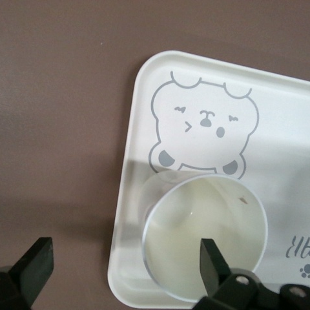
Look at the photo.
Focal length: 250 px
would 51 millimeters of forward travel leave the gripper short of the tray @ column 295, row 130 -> Yes.
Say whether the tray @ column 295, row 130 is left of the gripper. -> No.
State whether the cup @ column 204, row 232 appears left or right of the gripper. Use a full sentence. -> In the photo, the cup @ column 204, row 232 is found to the right of the gripper.
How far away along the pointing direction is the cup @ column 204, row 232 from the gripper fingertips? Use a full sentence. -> For the fingertips to be even with the cup @ column 204, row 232, the arm must advance 4.8 centimeters.
